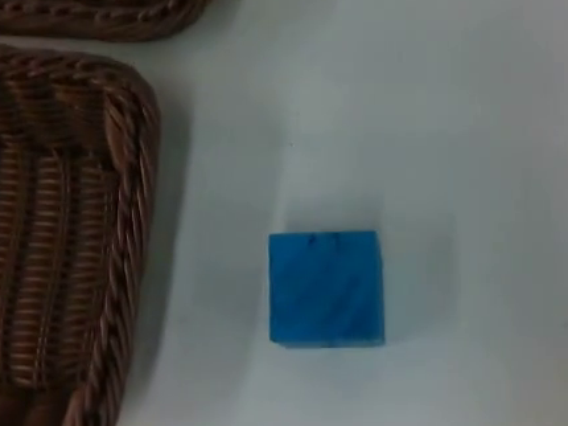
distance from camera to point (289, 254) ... 36.3 cm
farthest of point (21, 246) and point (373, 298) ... point (21, 246)
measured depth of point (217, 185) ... 43.1 cm
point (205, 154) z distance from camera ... 43.6 cm
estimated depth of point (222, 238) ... 42.2 cm
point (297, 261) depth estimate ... 36.2 cm
